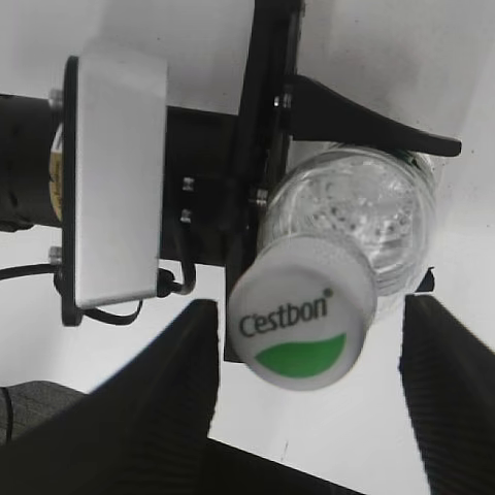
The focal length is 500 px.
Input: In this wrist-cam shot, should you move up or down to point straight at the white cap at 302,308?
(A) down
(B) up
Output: B
